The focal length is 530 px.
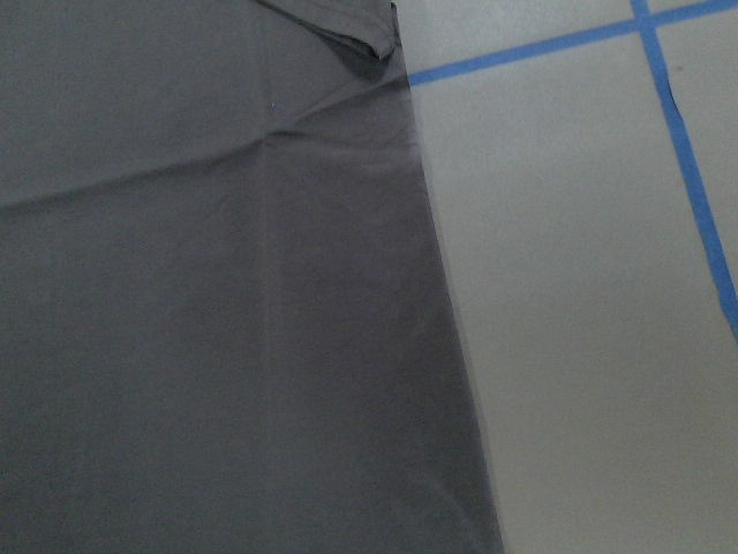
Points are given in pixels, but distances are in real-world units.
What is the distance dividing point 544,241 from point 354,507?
0.201 metres

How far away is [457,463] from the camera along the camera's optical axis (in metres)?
0.318

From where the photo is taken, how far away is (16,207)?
1.344 feet

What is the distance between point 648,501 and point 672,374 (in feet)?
0.236

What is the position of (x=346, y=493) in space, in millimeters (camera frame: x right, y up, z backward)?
(-15, -133, -326)

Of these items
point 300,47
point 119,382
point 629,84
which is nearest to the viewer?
point 629,84

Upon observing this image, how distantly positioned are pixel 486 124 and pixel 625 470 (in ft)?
0.748

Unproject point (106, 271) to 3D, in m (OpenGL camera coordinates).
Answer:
(-0.190, 0.002, -0.384)

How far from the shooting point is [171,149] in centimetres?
39.5

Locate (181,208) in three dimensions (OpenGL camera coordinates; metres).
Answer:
(-0.136, 0.048, -0.383)

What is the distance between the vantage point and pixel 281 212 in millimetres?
368

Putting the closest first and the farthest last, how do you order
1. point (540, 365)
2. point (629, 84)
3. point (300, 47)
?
1. point (540, 365)
2. point (629, 84)
3. point (300, 47)

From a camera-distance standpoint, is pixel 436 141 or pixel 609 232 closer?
pixel 609 232

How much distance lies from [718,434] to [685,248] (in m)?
0.107

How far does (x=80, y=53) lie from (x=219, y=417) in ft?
1.027

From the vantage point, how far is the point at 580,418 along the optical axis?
1.019ft

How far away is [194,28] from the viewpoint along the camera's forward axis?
414mm

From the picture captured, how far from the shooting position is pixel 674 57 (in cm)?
34.0

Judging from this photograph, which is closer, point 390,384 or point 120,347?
point 390,384

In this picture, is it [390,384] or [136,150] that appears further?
[136,150]

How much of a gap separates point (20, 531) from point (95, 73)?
34.0 centimetres

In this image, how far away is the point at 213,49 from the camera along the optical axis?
40.7cm

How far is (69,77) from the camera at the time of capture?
0.425 metres
